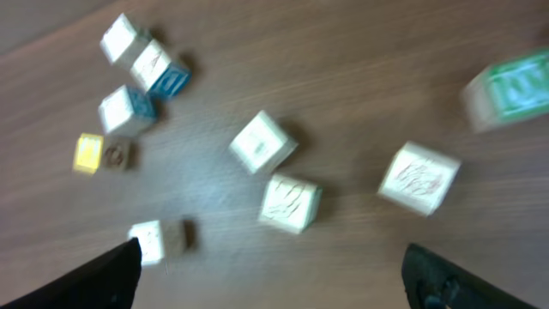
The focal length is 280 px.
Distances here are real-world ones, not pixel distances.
Going straight from the spot at pixel (x=193, y=261) to the spot at pixel (x=262, y=41) covers 7.7 in.
Between the spot at pixel (x=340, y=297) and the spot at pixel (x=193, y=261), the one lying at greater depth is the spot at pixel (x=193, y=261).
The camera depth at the spot at pixel (x=520, y=203) is 6.5 in.
The camera's distance to the spot at pixel (x=20, y=106) comes out to 13.3 in.
The spot at pixel (x=339, y=154) appears at a camera distance of 8.1 in.
By my estimate, the spot at pixel (x=135, y=206) is 10.4 in from the camera.
